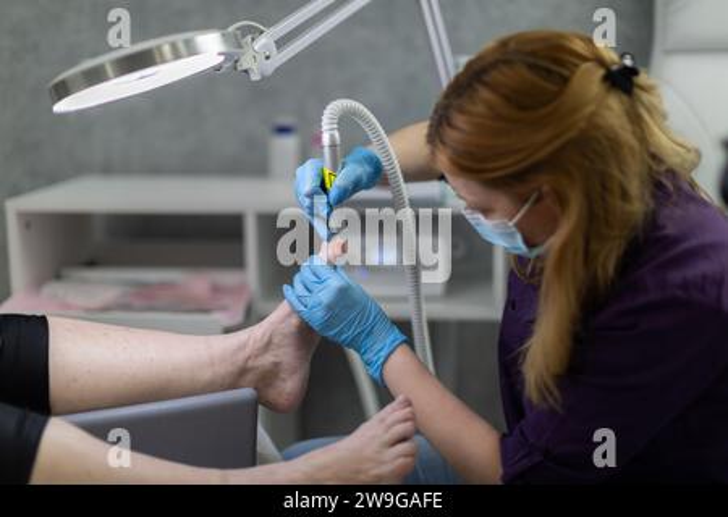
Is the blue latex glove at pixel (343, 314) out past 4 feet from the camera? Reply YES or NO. YES
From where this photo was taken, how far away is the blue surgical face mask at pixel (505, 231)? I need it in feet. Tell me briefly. 6.3 feet, roughly.
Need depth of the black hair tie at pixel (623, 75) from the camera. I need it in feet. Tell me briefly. Close to 6.1 feet.
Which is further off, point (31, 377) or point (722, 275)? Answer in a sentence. Point (31, 377) is further.
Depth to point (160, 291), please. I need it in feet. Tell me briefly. Close to 9.6 feet.
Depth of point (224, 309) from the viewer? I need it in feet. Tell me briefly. Close to 9.2 feet.
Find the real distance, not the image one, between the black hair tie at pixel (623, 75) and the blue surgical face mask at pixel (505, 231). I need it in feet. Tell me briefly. Estimated: 0.8 feet.
